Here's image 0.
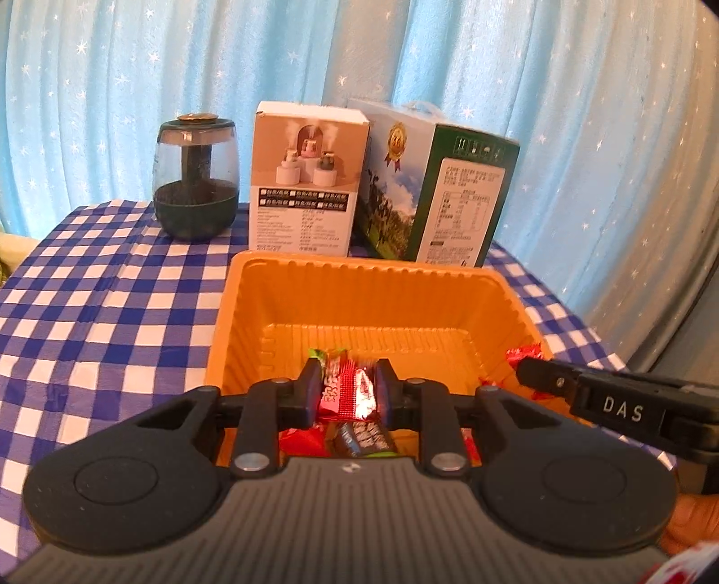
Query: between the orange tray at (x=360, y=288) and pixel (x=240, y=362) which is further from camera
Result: the orange tray at (x=360, y=288)
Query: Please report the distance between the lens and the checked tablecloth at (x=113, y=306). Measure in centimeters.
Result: 29.5 centimetres
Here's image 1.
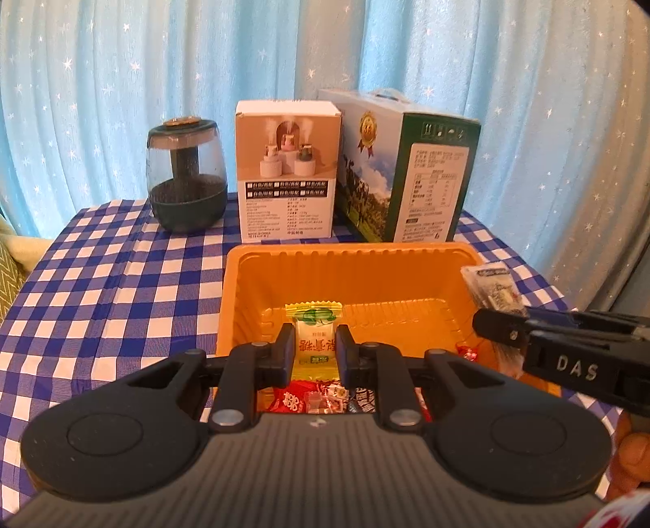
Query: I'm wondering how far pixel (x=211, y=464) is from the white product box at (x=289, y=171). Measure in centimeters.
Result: 37.4 centimetres
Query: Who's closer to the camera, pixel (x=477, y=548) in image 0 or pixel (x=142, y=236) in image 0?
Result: pixel (x=477, y=548) in image 0
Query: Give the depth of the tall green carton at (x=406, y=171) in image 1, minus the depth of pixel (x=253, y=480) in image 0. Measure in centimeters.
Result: 27.6 centimetres
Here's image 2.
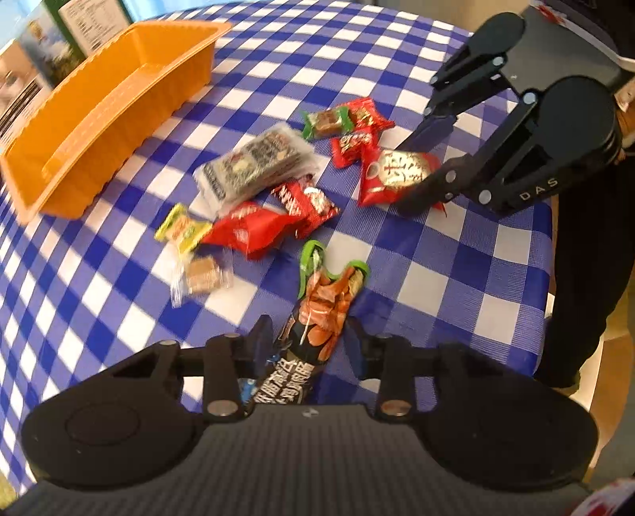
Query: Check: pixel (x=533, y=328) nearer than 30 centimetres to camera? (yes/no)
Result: yes
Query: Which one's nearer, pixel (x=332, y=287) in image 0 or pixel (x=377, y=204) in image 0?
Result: pixel (x=332, y=287) in image 0
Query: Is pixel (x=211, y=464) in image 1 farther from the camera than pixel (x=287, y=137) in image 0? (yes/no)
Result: no
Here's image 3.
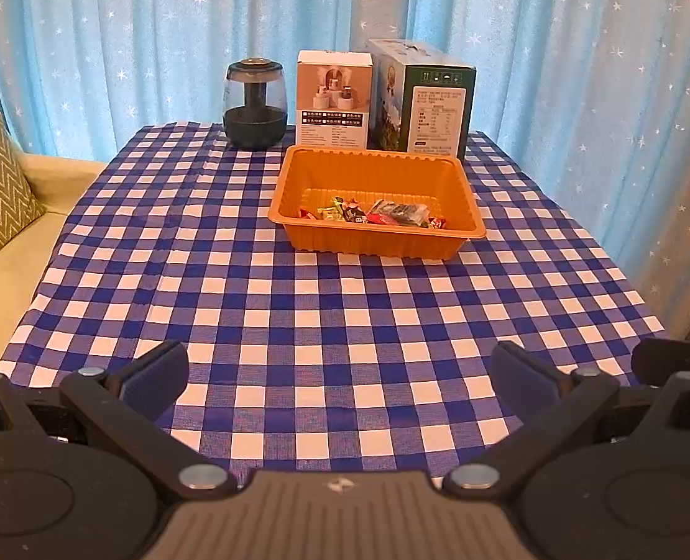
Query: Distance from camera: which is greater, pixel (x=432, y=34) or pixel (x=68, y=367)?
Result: pixel (x=432, y=34)
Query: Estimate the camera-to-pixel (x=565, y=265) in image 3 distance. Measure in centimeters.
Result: 62.7 centimetres
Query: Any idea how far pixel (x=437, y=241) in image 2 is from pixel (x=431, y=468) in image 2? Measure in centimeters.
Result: 16.6 centimetres
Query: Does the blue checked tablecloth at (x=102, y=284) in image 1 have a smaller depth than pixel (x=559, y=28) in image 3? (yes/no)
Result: yes
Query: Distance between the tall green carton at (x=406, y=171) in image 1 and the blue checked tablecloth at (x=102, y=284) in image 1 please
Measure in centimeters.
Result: 40.9 centimetres
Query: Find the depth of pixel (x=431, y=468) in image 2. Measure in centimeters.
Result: 4.0 centimetres
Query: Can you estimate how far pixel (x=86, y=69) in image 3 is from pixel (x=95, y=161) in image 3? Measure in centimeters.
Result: 31.0 centimetres
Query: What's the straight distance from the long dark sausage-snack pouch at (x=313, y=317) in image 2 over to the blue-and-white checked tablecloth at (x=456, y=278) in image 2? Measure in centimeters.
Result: 9.9 centimetres
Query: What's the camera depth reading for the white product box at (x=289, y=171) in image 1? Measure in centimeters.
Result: 38.6 centimetres
